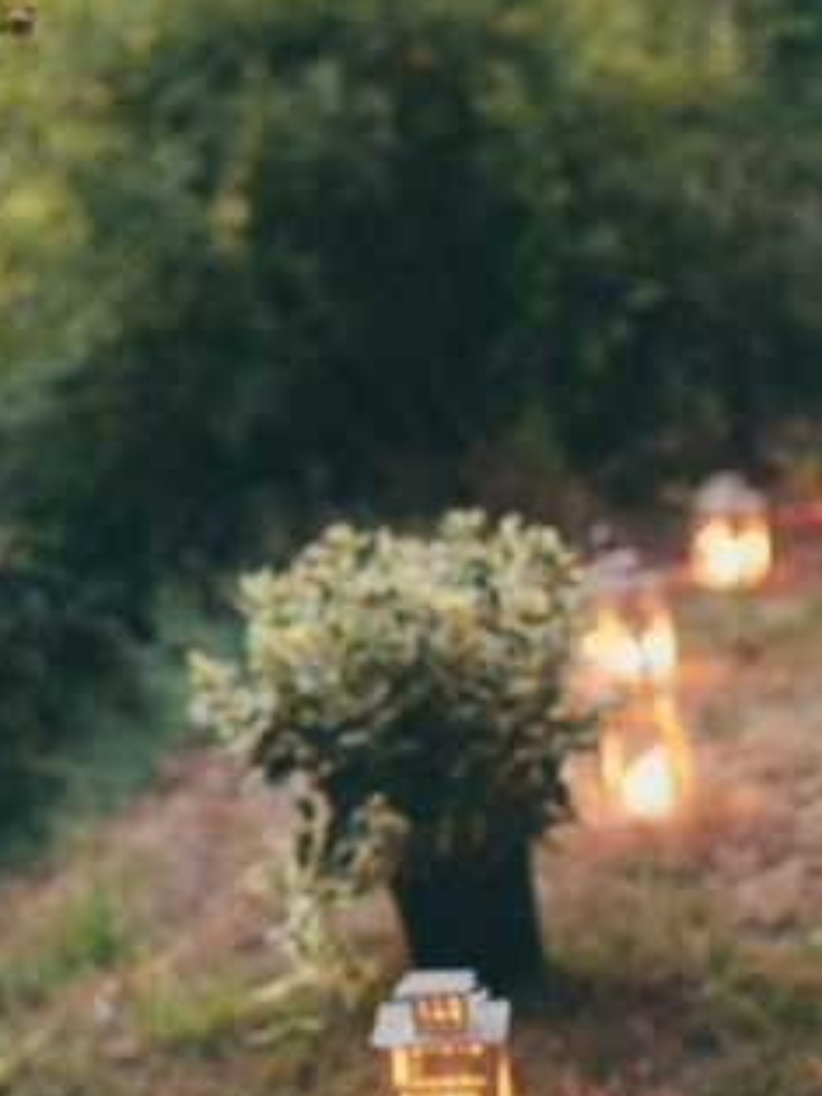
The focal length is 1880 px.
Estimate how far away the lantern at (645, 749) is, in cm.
575.0
